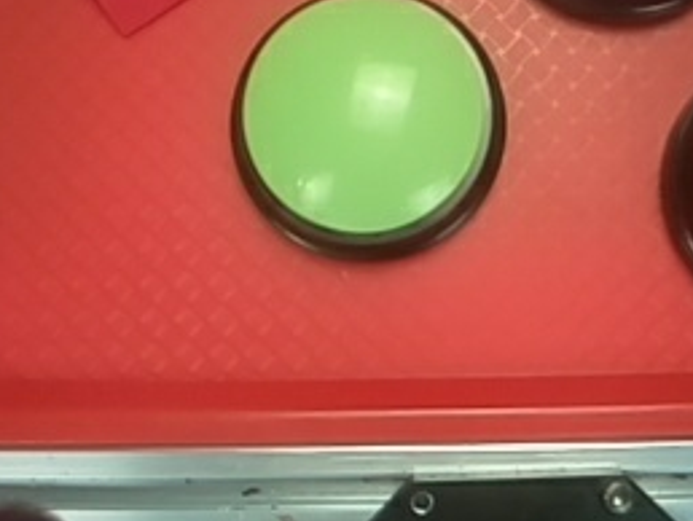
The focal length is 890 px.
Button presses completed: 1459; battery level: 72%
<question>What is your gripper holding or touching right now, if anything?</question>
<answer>Nothing that I can see.</answer>
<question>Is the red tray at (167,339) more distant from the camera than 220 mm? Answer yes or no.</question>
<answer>yes</answer>
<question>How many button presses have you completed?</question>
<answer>1459 presses</answer>
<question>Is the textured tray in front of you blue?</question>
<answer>No, it's red.</answer>
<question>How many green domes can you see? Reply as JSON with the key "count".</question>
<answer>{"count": 1}</answer>
